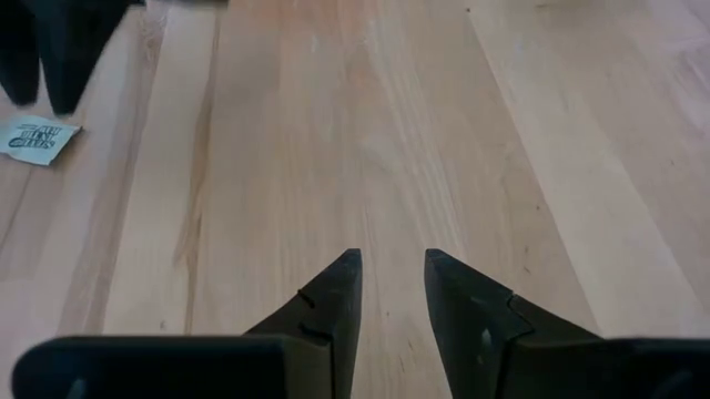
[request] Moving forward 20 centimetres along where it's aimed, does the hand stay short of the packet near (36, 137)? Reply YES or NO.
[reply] NO
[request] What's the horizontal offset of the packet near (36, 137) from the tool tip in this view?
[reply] left by 22.9 centimetres
